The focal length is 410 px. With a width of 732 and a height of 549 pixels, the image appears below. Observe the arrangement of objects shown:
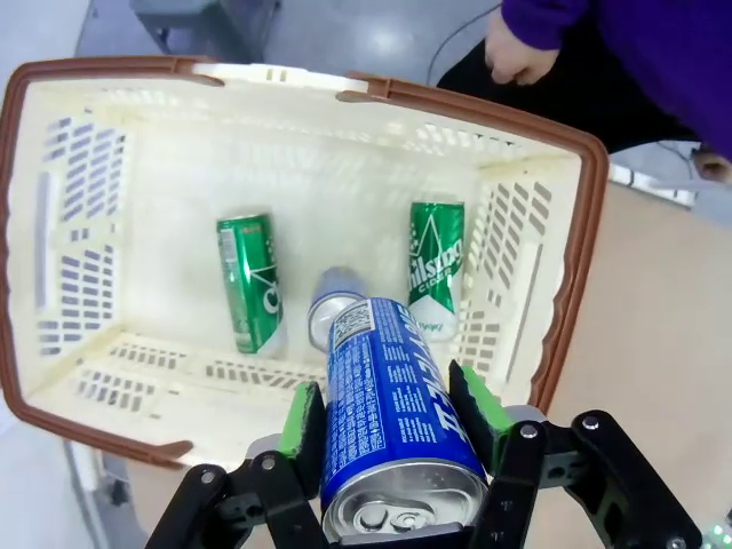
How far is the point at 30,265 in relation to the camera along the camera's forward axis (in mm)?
233

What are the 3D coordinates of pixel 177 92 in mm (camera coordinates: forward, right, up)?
(226, -127, 131)

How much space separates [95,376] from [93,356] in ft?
0.138

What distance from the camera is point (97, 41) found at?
1097 mm

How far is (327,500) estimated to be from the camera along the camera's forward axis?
10.3 centimetres

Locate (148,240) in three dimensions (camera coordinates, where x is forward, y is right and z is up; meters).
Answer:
(0.394, -0.241, 0.057)

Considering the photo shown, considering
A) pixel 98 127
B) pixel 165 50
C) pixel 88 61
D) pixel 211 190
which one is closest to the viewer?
pixel 88 61

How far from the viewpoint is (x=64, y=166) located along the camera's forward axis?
25.3cm

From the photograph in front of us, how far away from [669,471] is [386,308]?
66.3 cm

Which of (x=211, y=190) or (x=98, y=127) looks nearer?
(x=98, y=127)

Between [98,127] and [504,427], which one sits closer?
[504,427]

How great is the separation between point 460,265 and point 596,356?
0.235 m

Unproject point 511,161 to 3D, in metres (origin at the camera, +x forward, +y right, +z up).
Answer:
(0.320, 0.115, 0.110)

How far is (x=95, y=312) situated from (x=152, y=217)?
11.6 cm

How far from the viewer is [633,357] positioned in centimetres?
46.7

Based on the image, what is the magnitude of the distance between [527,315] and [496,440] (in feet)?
0.575

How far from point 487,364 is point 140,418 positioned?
27.7cm

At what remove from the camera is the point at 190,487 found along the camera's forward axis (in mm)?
93

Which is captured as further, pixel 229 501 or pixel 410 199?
pixel 410 199

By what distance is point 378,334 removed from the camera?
0.169 metres

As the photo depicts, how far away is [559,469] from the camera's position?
100 mm

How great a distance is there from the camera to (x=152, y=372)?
347 millimetres

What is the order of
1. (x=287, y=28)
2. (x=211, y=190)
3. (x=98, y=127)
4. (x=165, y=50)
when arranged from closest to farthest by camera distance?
1. (x=98, y=127)
2. (x=211, y=190)
3. (x=165, y=50)
4. (x=287, y=28)
